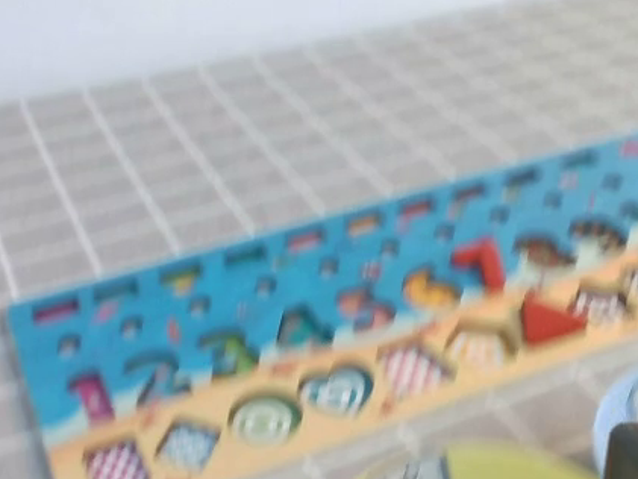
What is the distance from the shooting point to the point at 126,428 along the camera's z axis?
1.353 ft

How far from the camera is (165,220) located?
1.850 ft

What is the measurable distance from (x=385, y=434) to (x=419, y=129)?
29.1 cm

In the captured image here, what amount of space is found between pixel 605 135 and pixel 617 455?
1.780ft

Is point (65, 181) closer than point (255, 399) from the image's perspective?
No

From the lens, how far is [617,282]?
1.592 ft

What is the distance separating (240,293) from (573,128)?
278mm

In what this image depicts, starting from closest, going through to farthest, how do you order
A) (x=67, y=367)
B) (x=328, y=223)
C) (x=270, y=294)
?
(x=67, y=367), (x=270, y=294), (x=328, y=223)

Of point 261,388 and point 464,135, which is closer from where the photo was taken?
point 261,388

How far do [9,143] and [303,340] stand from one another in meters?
0.31

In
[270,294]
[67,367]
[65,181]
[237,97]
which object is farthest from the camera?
[237,97]

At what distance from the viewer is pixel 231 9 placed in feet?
2.42

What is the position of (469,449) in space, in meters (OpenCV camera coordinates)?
(0.056, 0.078, 0.339)

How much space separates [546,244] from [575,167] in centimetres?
9.1

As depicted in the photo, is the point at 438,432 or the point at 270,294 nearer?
the point at 438,432

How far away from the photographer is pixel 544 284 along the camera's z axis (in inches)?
19.14

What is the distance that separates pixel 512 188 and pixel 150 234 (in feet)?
0.73

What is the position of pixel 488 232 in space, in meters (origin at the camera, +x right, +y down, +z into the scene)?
(0.098, -0.004, 0.530)

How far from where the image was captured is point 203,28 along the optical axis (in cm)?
73.6

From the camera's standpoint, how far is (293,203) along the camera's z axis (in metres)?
0.57

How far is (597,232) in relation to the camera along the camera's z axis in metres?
0.53

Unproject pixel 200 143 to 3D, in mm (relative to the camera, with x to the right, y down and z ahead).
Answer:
(-81, -66, 642)

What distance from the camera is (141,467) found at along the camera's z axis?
0.39 m
